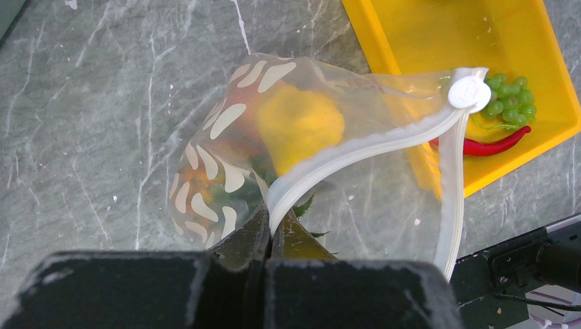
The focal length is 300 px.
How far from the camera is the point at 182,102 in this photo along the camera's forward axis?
351 mm

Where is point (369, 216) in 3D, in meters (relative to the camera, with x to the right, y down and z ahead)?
(0.108, 0.069, 0.401)

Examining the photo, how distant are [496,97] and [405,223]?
0.210 meters

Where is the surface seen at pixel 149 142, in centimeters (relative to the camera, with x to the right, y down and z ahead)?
(-16.3, -2.8, 34.3)

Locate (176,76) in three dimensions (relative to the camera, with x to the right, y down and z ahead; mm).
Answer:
(-134, -107, 349)

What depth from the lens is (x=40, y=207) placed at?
32.0cm

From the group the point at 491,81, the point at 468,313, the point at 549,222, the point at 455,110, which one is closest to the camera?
the point at 455,110

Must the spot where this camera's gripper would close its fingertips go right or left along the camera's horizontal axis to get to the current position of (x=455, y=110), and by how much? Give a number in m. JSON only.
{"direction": "right", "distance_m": 0.080}

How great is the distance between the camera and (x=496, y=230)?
0.445 m

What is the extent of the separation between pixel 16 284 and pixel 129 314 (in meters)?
0.414

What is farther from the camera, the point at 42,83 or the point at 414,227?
the point at 414,227

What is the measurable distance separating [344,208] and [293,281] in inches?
14.60

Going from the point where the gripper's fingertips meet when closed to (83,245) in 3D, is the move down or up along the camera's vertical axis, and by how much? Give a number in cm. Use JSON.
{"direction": "down", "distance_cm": 7.1}

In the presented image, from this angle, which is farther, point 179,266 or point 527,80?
point 527,80

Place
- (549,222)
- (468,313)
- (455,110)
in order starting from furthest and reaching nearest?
1. (549,222)
2. (468,313)
3. (455,110)

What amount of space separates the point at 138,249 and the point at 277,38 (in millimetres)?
308

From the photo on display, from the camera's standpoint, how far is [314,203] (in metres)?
0.386

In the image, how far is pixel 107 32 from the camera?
33.4 centimetres

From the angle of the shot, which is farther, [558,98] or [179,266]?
[558,98]

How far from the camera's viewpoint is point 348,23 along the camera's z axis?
39.5 centimetres

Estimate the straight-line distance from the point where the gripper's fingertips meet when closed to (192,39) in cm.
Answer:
28.8

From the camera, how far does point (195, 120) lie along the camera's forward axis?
13.93 inches

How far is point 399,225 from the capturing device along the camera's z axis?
41.1cm

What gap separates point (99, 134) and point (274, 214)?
0.308 metres

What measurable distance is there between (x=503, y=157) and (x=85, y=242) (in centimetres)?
53.0

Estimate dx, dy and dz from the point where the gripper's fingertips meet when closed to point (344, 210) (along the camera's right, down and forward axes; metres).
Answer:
(0.079, 0.041, 0.244)

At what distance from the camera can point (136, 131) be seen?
34.0cm
